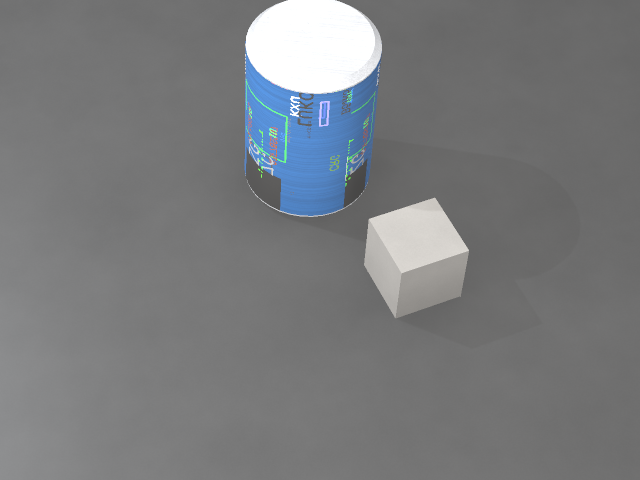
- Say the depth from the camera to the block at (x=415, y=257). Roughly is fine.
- Estimated at 836 mm.
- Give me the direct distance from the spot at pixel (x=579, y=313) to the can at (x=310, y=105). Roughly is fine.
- Straight line: 192 mm.
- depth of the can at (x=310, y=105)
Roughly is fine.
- Close to 827 mm.
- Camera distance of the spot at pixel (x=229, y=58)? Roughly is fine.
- Looks like 984 mm.
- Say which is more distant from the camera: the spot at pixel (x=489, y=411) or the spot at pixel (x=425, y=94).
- Looks like the spot at pixel (x=425, y=94).
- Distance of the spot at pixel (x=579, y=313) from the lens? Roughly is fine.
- The spot at pixel (x=579, y=313) sits about 868 mm away.
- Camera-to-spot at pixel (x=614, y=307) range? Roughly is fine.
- 871 mm or so.
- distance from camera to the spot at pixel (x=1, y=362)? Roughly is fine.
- About 831 mm from the camera.
